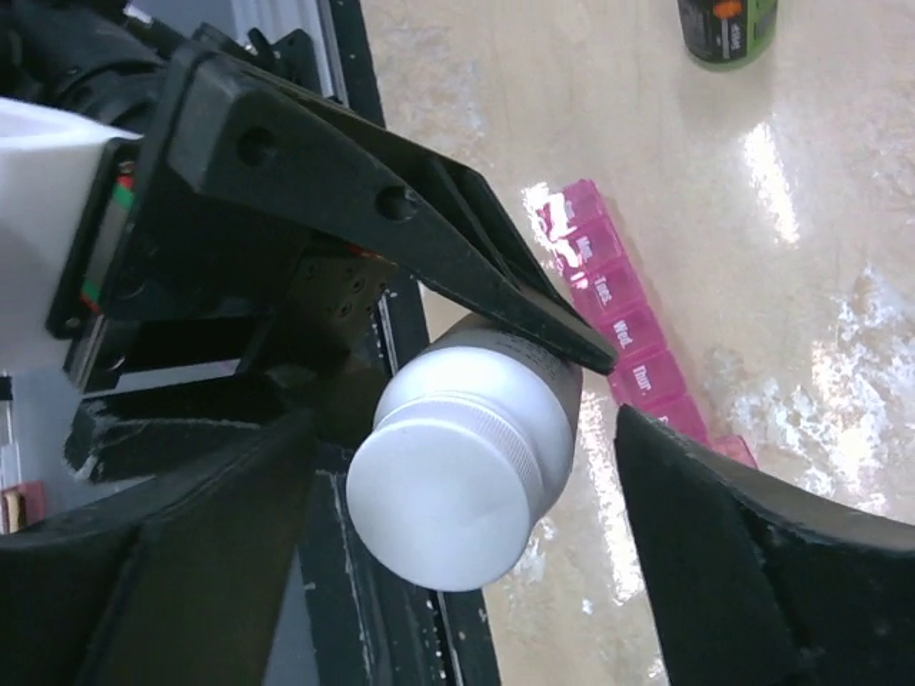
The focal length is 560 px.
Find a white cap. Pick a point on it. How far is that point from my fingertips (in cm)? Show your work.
Where the fingertips would meet: at (463, 419), depth ≈ 14.9 cm
White cap: at (443, 482), depth ≈ 11.0 cm
Forward = object depth − fingertip depth = 11.0 − 14.9 = -3.9 cm
Right of the fingertips ≈ -0.3 cm
Down from the fingertips ≈ 0.8 cm
Total distance = √(forward² + right² + down²) = √((-3.9)² + (-0.3)² + 0.8²) = 4.0 cm
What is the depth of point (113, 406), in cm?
12.7
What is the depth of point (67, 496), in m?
0.590
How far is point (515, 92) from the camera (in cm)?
39.2
